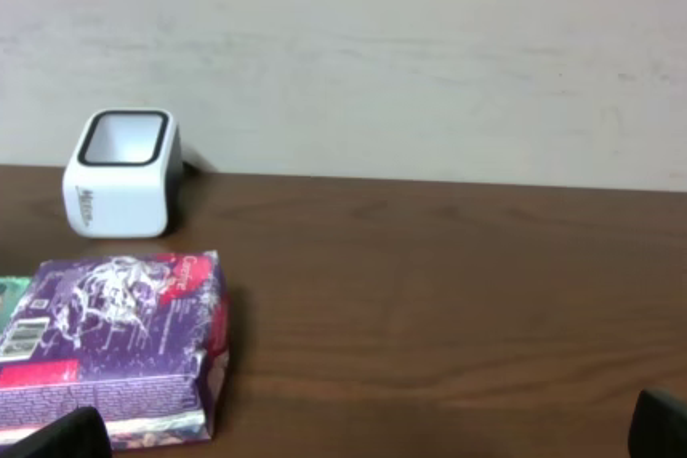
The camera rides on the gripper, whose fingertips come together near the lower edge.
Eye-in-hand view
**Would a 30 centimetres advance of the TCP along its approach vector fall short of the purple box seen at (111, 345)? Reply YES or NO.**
NO.

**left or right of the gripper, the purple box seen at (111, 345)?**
left

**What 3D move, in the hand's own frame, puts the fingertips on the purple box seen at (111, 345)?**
12.9 centimetres left, then 8.2 centimetres down, then 15.3 centimetres forward.

